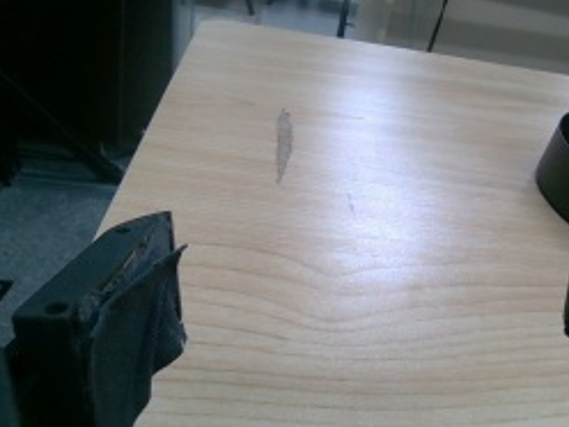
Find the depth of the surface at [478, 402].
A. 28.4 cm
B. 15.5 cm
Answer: B. 15.5 cm
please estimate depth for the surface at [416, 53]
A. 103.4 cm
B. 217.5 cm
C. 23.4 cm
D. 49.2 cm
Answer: D. 49.2 cm
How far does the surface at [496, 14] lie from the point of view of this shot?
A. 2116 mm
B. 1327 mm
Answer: B. 1327 mm
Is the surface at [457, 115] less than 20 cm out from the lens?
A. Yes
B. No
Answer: B. No
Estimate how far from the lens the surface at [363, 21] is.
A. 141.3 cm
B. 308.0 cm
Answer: A. 141.3 cm
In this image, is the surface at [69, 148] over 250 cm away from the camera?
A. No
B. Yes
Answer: A. No
